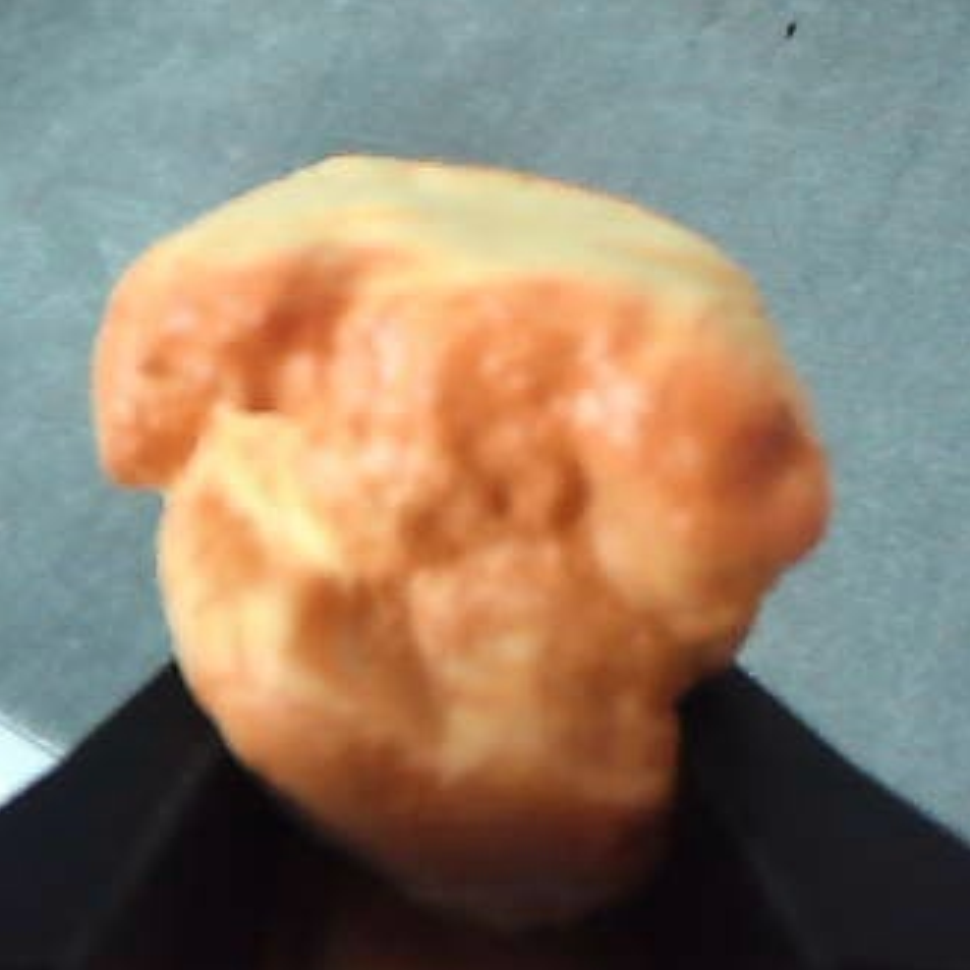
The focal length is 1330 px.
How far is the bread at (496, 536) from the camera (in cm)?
8.5
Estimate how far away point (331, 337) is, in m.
0.08
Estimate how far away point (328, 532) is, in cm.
7.8
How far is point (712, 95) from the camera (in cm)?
36.8
